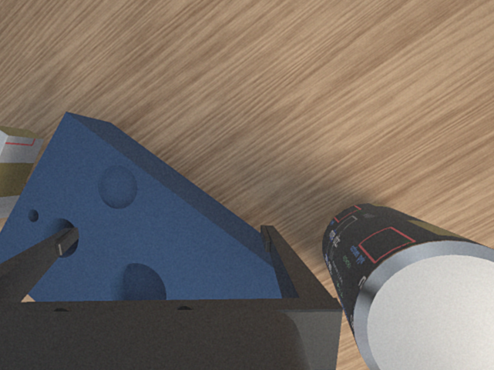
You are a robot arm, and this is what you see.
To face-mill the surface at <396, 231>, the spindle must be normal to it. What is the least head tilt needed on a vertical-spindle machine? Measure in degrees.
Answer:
90
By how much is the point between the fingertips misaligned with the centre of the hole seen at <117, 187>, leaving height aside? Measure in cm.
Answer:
5.6
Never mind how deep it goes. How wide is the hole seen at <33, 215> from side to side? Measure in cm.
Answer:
1.0
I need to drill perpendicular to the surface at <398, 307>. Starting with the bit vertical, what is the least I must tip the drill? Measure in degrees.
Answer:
0
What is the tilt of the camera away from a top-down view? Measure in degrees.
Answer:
8
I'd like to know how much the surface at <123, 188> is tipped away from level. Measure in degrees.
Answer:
0
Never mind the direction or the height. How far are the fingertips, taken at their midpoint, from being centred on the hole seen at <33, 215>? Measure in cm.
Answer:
12.2
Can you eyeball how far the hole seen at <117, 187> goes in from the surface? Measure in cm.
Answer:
0.3
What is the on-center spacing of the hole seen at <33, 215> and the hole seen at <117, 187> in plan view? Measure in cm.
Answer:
7.3
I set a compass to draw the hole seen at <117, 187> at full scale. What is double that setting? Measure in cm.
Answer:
3.0
